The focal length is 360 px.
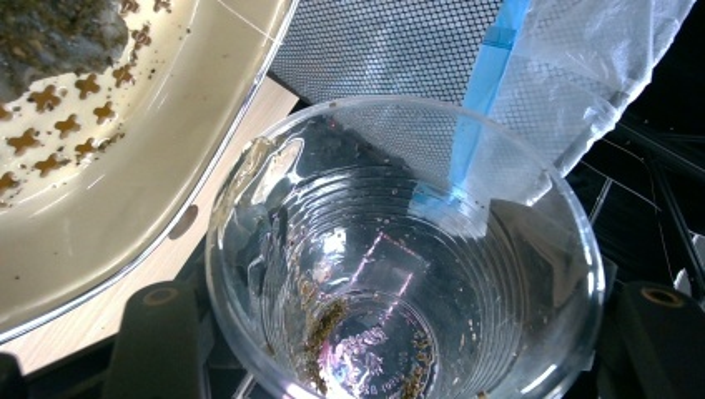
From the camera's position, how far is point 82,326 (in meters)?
0.342

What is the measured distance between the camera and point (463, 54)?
0.224m

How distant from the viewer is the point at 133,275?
0.373m

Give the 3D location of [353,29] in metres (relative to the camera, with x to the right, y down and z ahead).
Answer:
(0.001, -0.113, 0.240)

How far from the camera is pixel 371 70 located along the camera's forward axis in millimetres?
255

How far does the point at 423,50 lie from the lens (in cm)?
23.3

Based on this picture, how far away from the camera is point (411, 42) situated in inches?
9.14

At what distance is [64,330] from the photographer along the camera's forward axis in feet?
1.048

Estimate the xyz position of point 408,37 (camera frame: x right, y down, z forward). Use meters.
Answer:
(0.036, -0.104, 0.231)

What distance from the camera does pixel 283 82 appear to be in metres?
0.310

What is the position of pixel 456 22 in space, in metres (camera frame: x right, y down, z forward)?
(0.063, -0.106, 0.215)

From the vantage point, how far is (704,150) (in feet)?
3.585
